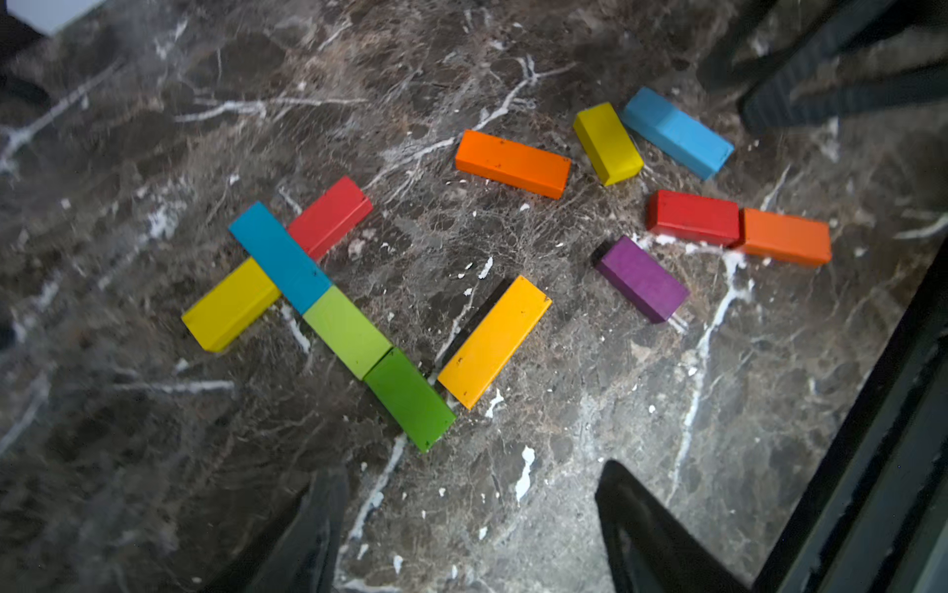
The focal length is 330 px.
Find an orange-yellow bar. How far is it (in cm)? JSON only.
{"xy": [495, 341], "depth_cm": 22.5}
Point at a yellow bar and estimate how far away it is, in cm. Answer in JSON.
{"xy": [230, 303], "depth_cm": 23.4}
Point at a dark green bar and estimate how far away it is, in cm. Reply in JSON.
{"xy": [410, 398], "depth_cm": 21.6}
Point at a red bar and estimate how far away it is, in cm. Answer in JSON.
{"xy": [331, 218], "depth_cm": 25.1}
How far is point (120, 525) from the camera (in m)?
0.21
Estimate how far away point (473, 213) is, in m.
0.27
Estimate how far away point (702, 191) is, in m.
0.27
